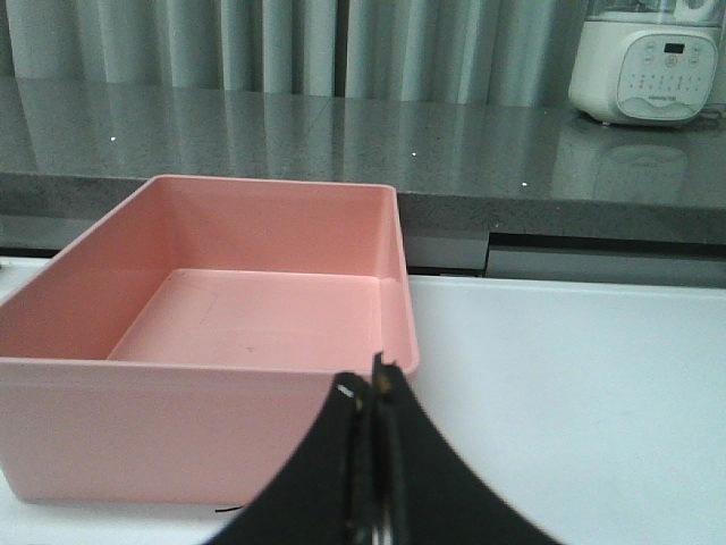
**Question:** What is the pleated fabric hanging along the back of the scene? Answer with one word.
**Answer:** Curtain

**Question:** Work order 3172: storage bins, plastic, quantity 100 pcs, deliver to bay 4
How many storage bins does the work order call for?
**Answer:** 100 pcs

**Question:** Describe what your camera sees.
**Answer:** A pink open bin sits on a white surface, with the dark tips of my gripper in front of it. Behind it is a shiny dark grey stone counter with a white appliance at the right end, and a greyish curtain hangs at the back.

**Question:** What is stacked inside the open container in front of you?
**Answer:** Nothing is stacked inside it; the container is empty.

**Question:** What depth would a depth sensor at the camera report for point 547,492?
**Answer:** ~34.2 cm.

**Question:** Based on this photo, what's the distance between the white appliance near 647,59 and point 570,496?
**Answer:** ~77.6 cm.

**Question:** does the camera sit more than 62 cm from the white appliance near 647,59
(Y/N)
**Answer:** Y.

